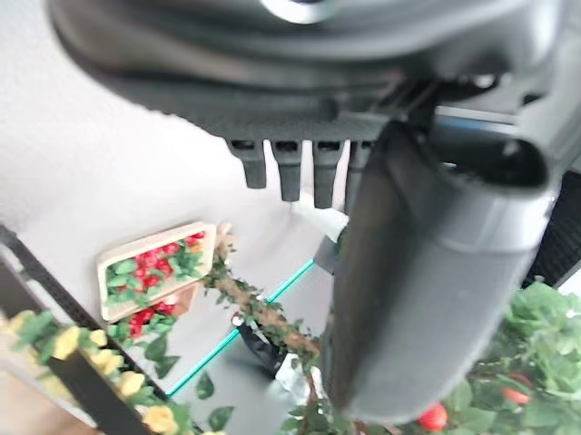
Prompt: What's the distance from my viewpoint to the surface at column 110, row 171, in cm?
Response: 77.6 centimetres

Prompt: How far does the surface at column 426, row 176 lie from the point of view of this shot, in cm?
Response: 5.5 centimetres

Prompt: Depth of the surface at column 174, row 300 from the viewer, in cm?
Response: 122.2 centimetres

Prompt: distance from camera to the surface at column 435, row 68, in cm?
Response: 5.2 centimetres

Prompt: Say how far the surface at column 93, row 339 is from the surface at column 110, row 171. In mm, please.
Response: 624 millimetres

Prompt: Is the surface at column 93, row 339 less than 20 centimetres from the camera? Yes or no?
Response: no

